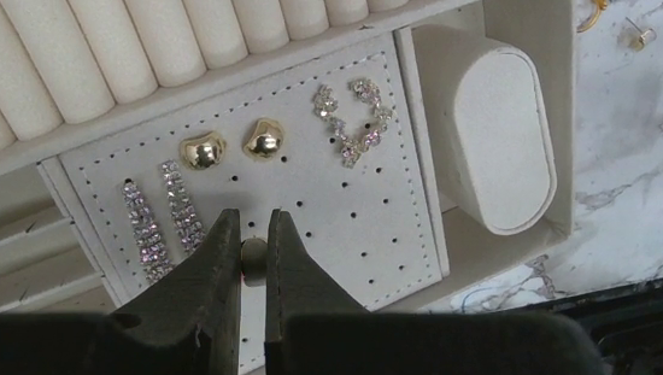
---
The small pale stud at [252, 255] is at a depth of 0.106 m.
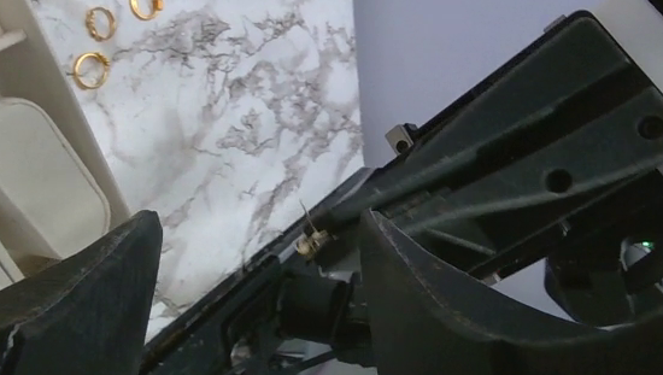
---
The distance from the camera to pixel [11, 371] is 0.063 m.
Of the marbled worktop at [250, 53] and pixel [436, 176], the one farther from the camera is the marbled worktop at [250, 53].
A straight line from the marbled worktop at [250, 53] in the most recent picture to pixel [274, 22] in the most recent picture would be 0.054 m long.
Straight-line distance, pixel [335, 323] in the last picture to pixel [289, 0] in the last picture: 0.318 m.
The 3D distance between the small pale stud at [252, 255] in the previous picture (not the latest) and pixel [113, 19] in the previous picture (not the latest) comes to 0.073 m.
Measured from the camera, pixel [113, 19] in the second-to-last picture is 0.128 m away.
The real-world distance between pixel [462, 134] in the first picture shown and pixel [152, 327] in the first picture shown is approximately 0.122 m.
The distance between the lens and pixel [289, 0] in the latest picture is 0.519 m.
